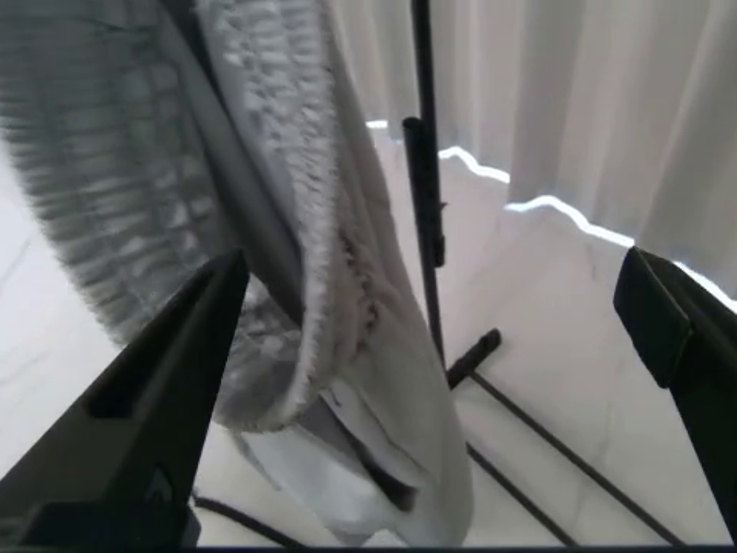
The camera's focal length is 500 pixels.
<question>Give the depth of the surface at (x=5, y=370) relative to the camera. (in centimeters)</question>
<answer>That's 139 cm.</answer>
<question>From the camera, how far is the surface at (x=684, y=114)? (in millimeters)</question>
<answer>Roughly 976 mm from the viewpoint.</answer>
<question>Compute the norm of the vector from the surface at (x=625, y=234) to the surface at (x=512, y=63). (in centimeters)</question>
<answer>Approximately 56 cm.</answer>
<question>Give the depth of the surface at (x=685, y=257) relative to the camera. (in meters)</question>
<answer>I'd estimate 1.23 m.</answer>
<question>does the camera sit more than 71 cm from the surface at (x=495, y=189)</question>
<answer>Yes</answer>
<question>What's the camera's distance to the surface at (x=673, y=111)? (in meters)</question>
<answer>1.04 m or so.</answer>
